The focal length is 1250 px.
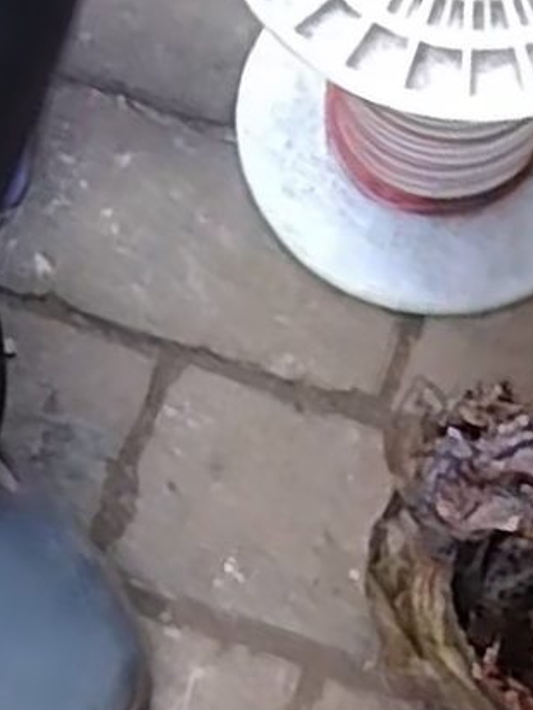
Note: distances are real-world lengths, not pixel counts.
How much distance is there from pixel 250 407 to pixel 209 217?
10.9 centimetres

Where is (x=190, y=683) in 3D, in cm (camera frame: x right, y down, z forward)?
(-3.7, 16.2, 62.7)

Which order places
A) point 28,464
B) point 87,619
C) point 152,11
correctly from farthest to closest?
point 152,11
point 28,464
point 87,619

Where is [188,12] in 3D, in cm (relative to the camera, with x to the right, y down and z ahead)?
(-4.4, -19.7, 72.1)

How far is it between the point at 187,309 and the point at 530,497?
0.895ft

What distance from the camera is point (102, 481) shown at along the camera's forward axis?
2.156ft

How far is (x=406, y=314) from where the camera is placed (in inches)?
26.09

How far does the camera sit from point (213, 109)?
0.711 meters

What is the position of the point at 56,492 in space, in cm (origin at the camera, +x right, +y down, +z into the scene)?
(-10.7, 7.0, 65.4)

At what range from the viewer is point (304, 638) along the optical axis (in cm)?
62.8

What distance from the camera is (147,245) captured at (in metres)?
0.688

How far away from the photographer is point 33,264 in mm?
689

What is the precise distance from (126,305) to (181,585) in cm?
15.2

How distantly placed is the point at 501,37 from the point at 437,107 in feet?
0.123

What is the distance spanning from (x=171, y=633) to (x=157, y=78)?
0.318 meters

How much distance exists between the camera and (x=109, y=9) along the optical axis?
0.729 meters

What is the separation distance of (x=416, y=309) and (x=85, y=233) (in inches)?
7.32

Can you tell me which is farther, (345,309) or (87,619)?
(345,309)

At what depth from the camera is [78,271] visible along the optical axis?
0.689 meters

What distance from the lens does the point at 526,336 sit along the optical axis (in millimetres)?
661

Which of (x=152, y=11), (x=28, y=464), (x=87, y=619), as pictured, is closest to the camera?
(x=87, y=619)

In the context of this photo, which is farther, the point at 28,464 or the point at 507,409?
the point at 28,464

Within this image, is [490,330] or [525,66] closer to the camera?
[525,66]
